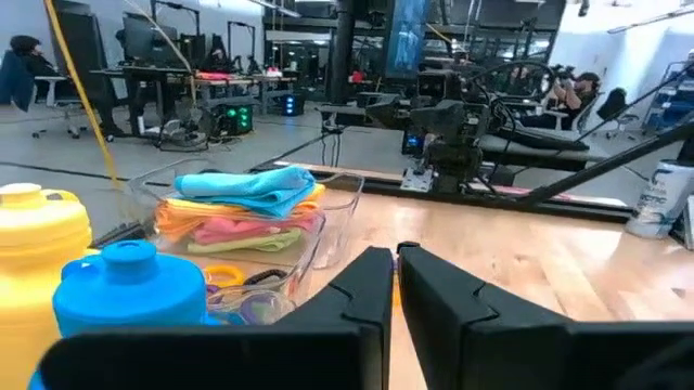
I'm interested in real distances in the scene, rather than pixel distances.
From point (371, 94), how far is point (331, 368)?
1.873 feet

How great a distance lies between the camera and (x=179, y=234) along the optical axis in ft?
1.48

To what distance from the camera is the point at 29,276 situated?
7.76 inches

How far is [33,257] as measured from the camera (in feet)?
0.64

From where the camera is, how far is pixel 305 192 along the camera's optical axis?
0.46 metres

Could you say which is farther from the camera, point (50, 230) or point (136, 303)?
point (50, 230)

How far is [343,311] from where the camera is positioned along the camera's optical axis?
6.2 cm

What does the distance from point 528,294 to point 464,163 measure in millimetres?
275

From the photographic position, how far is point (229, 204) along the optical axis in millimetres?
436

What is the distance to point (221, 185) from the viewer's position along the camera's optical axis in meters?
0.44

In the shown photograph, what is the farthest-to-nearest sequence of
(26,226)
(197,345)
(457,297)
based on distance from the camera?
(26,226), (457,297), (197,345)

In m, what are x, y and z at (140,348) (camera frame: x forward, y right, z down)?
(0.035, -0.021, 0.015)

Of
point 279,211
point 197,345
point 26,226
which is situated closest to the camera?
point 197,345

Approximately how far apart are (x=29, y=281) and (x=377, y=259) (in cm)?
21.9

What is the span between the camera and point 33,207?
196 mm

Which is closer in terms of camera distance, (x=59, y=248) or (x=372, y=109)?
(x=59, y=248)

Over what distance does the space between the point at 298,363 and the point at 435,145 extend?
0.62 metres

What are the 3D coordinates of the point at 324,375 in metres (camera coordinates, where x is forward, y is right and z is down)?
(0.035, -0.003, 0.018)

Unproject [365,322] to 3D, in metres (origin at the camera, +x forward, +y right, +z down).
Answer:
(0.058, 0.003, 0.020)

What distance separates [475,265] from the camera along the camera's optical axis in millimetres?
446

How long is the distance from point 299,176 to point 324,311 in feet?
1.32

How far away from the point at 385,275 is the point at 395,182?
23.96 inches

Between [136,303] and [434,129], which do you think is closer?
[136,303]
